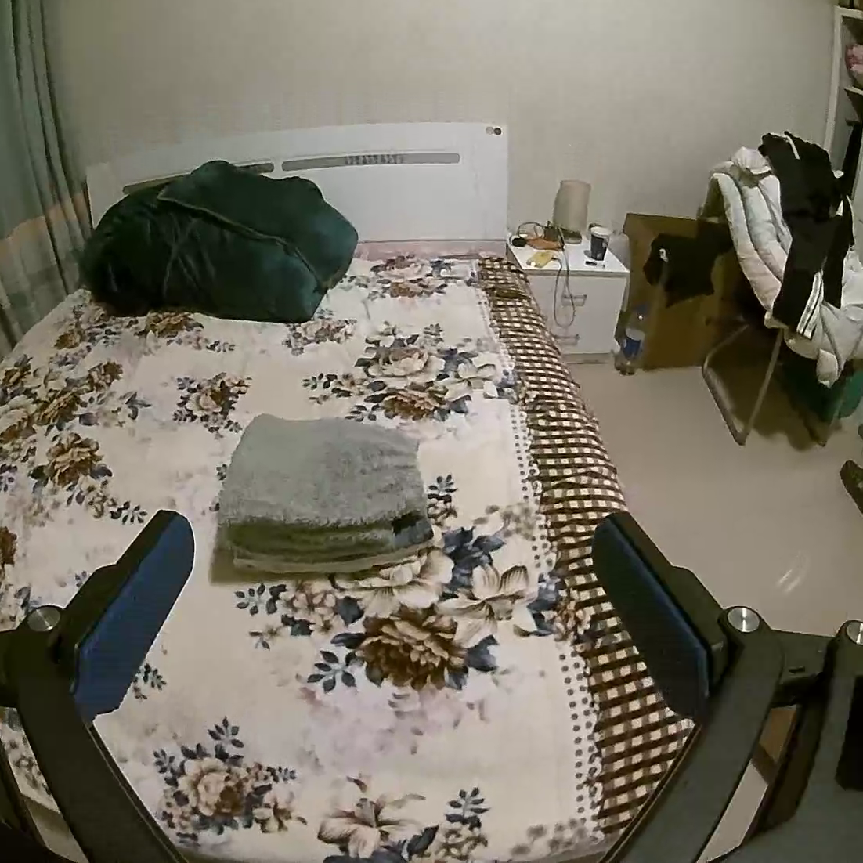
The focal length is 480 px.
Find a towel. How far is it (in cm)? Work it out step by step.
Location: (314, 496)
Opposite edges: (220, 493), (424, 493)
Size in the image = 424 - 220 = 204 px
True size ≈ 29.7 cm
Depth = focal length × true size / size in the image = 480 × 29.7 / 204 = 69.9 cm
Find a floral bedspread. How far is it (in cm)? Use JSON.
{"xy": [388, 716], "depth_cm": 53.2}
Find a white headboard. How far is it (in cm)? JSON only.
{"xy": [405, 182], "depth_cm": 177.2}
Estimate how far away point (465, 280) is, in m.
1.552
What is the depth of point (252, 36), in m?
1.443
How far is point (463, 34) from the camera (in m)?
1.465
